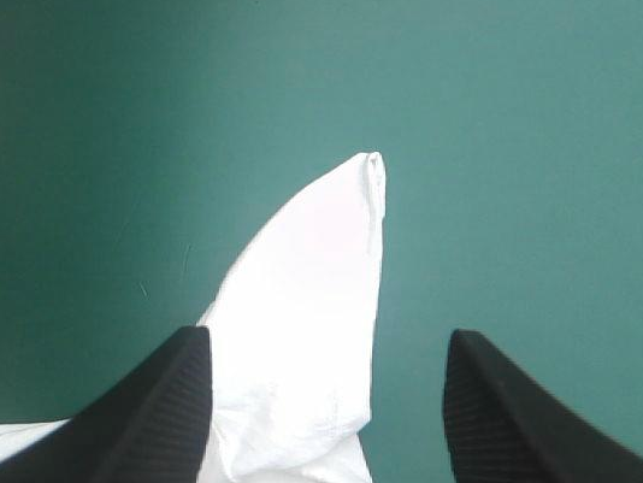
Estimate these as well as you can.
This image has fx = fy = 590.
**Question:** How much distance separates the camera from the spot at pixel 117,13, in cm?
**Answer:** Roughly 39.6 centimetres from the viewpoint.

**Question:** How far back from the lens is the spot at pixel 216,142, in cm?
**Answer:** Estimated at 37.9 centimetres.

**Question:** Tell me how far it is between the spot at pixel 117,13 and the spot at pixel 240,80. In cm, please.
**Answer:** About 9.6 centimetres apart.

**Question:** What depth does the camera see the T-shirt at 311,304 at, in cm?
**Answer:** It's 35.4 centimetres away.

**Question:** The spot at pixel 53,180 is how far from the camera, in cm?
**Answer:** I'd say 37.4 centimetres.

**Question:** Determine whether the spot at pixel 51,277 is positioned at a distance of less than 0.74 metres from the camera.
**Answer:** yes

